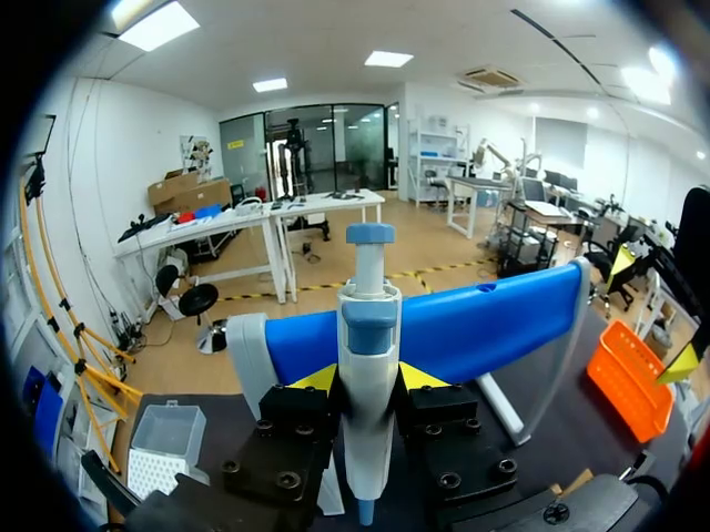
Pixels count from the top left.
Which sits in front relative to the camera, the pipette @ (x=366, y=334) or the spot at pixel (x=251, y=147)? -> The pipette @ (x=366, y=334)
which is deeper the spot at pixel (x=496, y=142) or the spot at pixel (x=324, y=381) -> The spot at pixel (x=496, y=142)
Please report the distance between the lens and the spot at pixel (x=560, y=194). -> ~3.44 m
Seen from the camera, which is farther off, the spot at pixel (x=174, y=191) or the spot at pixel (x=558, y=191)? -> The spot at pixel (x=558, y=191)
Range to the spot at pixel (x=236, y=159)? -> ~4.41 m
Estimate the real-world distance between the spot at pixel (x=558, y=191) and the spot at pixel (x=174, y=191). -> ~6.67 m
